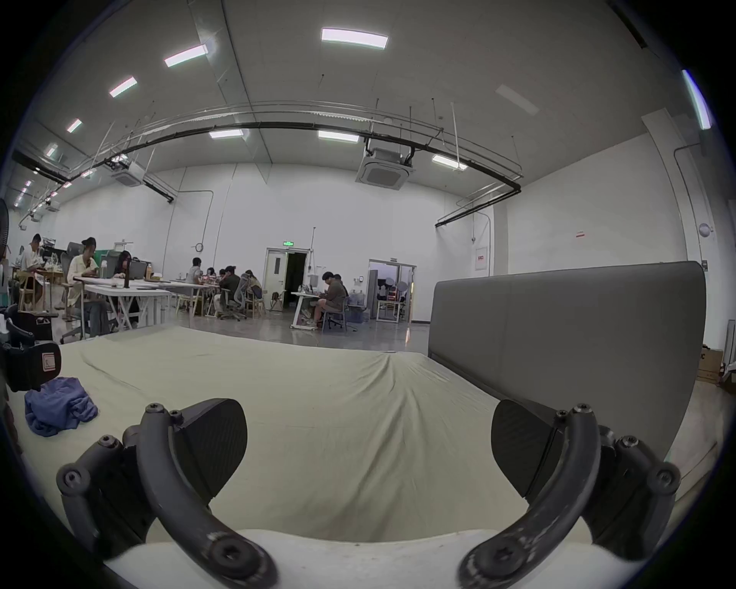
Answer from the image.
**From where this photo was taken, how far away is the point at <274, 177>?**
261.6 inches

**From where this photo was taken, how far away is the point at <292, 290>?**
277.6 inches

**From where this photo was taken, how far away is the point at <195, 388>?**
20.9 inches

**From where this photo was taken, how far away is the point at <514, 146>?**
165.9 inches

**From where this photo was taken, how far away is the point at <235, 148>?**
212.8 inches

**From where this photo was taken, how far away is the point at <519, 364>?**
25.6 inches

